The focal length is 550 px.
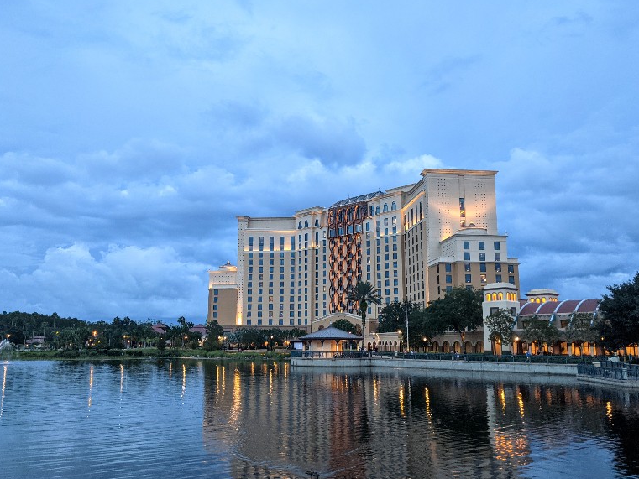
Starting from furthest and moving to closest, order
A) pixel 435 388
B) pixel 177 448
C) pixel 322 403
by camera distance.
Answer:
pixel 435 388
pixel 322 403
pixel 177 448

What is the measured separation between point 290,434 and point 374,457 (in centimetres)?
661

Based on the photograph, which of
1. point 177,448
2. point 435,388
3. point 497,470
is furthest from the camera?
point 435,388

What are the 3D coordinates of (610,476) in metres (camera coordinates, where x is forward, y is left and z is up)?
(20.40, -10.87, -8.87)

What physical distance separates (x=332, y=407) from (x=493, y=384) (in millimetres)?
25204

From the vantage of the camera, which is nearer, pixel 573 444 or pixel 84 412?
pixel 573 444

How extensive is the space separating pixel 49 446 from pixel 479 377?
177 feet

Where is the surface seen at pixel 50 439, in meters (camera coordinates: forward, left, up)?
(27.72, 13.65, -10.16)

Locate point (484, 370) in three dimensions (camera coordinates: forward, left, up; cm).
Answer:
(7783, -2352, -1865)

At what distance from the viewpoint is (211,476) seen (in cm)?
2030

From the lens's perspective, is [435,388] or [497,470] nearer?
[497,470]

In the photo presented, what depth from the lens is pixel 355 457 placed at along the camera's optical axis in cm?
2345

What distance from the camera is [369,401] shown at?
44.8 m

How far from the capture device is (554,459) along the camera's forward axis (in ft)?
76.2

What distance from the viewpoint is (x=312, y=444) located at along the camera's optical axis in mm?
26272

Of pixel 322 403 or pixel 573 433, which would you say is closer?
pixel 573 433

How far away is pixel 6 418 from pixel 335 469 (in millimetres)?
24212

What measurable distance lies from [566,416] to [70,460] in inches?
1140

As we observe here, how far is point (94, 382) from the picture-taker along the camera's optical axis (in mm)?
62879

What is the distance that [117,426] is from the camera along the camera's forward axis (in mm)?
31646

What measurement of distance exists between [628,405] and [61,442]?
3740 centimetres

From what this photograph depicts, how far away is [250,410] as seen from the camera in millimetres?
38140

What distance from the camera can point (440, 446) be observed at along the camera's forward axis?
2580 cm
